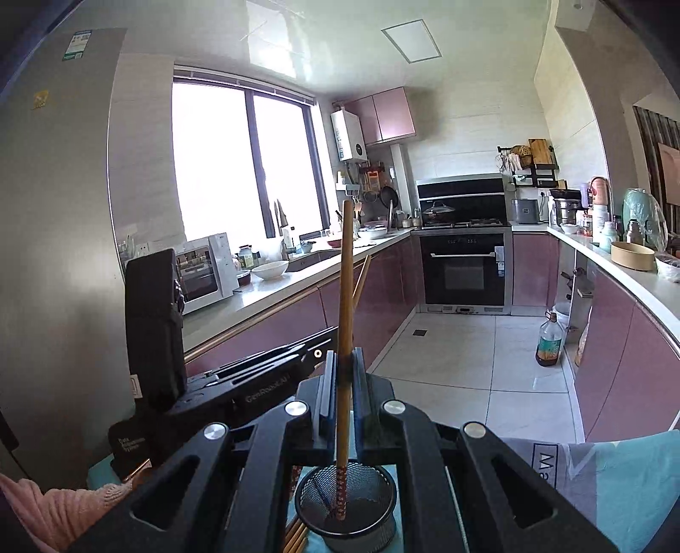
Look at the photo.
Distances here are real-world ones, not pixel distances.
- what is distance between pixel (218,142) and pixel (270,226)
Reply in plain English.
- Taking depth into account, pixel (218,142) and pixel (270,226) are 0.7m apart.
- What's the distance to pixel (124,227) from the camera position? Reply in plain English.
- From the look of it, pixel (124,227) is 0.8m from the camera.
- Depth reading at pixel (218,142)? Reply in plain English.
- Looking through the camera, pixel (218,142) is about 1.3m away.
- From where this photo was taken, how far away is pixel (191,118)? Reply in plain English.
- Pixel (191,118) sits 1.1m from the camera.
